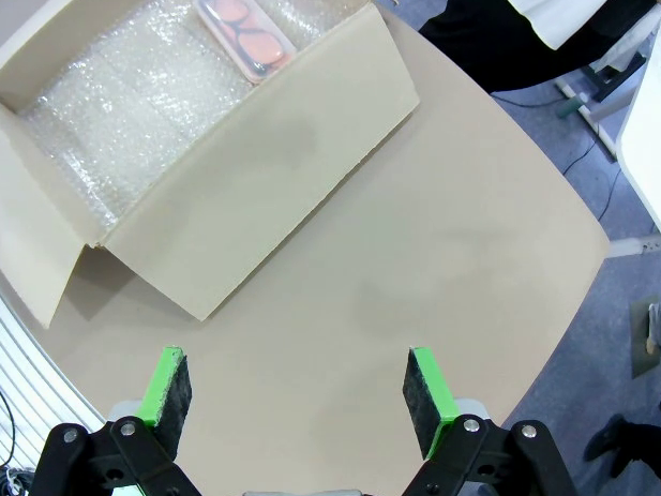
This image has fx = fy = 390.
From the look of it, the spot at pixel (509,358) is 16.0 in from the camera.
From the viewpoint, the spot at pixel (386,411) is farther than the spot at pixel (343,34) by approximately 2.3 in.
From the lens, the pink case seen at (245,33) is about 14.9 in away.
The spot at pixel (98,448) sits 3.0 in from the camera.
